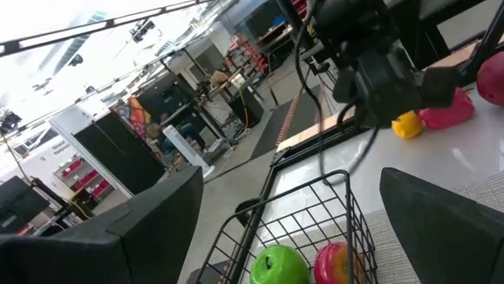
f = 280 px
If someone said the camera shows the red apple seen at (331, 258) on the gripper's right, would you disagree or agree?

Agree

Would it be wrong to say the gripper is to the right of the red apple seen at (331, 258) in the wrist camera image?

Yes

